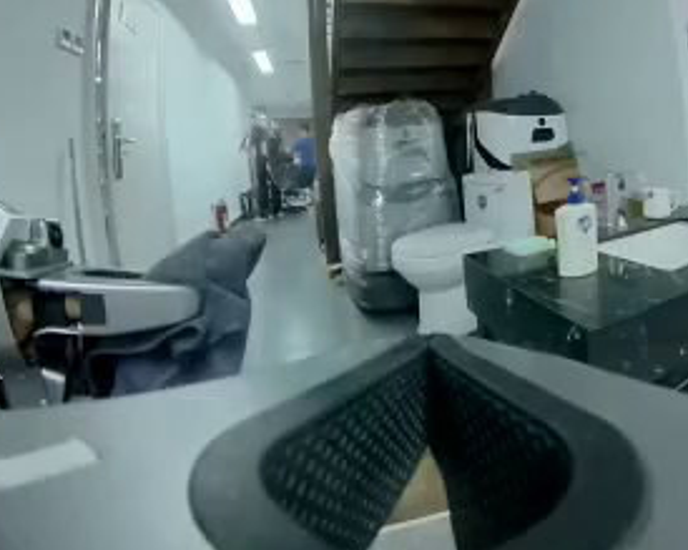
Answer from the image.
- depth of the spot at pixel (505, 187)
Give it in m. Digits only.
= 1.49
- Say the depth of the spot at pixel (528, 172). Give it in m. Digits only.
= 1.52
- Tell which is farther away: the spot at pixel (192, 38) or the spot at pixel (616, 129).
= spot at pixel (192, 38)
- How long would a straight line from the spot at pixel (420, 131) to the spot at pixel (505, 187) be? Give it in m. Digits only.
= 0.56
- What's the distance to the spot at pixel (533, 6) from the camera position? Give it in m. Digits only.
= 1.79
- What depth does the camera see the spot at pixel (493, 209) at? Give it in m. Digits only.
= 1.59
